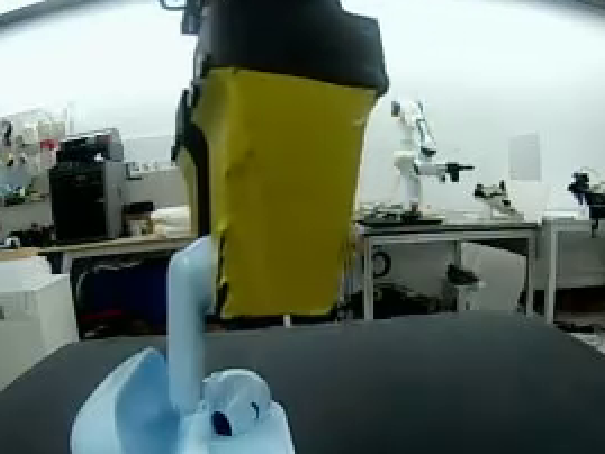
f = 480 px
Prompt: Is the distance from the camera to the spot at 410,336 smaller than the distance from the camera to the spot at 1,91?
Response: Yes

Prompt: How far apart, point to point, are the spot at 304,243 and the spot at 1,91 (cm)? No need to be exact. Say it as you would aloud.
Response: Three hundred seventy-four centimetres

Prompt: Depth of the spot at 304,243 from the viewer (cm)? No need to be exact. Say it as you would aloud.
Response: Seven centimetres

Prompt: Taking 600 centimetres as the threshold, is the spot at 579,167 beyond it from the camera?
Response: No

Prompt: Estimate how far from the lens the spot at 581,12 is. (Unit: cm) No need to be exact. Say it as you would aloud.
Response: Three hundred thirteen centimetres

Prompt: Calculate the distance from the spot at 581,12 to the spot at 151,142. (Unit: cm) No need to be exact. Say it as you would aloud.
Response: Three hundred fifty-two centimetres

Prompt: depth of the spot at 462,264
(Unit: cm) No need to be exact. Say it as you would aloud.
Response: Three hundred eleven centimetres

